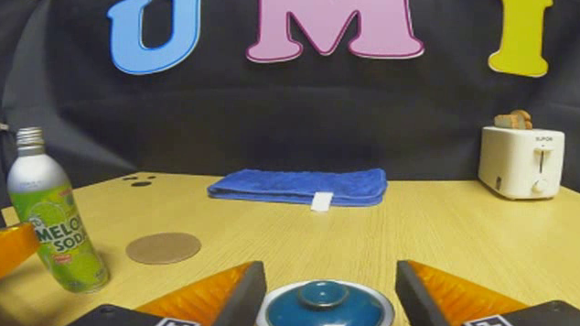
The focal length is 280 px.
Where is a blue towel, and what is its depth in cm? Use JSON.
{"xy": [260, 186], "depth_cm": 53.8}
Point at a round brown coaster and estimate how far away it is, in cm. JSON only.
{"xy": [163, 248], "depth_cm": 28.0}
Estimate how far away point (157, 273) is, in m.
0.228
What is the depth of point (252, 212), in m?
0.436
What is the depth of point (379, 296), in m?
0.154
